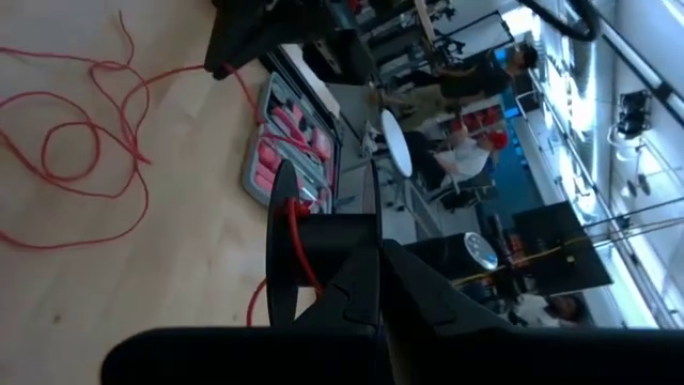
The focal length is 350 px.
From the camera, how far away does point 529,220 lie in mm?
2653

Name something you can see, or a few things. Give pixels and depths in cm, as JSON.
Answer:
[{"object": "spool", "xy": [285, 251], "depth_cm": 12.0}]

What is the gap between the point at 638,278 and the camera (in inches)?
155.51

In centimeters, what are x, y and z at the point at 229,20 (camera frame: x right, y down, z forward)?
(-7.6, -11.4, 22.6)

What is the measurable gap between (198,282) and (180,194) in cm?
9.9

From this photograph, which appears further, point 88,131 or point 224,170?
point 224,170

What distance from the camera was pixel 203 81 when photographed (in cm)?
47.0

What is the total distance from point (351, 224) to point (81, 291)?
26.2 centimetres

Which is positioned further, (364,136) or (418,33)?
(364,136)

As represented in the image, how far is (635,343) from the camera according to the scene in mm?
35

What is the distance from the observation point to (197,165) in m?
0.417

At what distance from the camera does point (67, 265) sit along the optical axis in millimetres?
267

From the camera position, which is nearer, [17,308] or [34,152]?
[17,308]

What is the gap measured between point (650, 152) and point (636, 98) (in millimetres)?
631

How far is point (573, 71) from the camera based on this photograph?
4.525 m

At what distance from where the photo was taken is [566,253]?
2241mm

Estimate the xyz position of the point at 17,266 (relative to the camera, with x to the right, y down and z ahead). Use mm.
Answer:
(-228, 50, 240)

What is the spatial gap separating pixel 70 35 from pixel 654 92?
3591 mm
